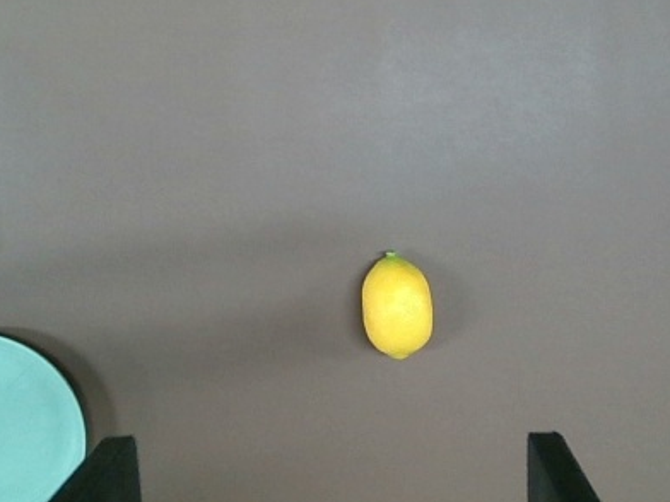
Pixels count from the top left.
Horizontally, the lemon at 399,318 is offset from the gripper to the right.
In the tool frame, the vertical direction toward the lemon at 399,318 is down.
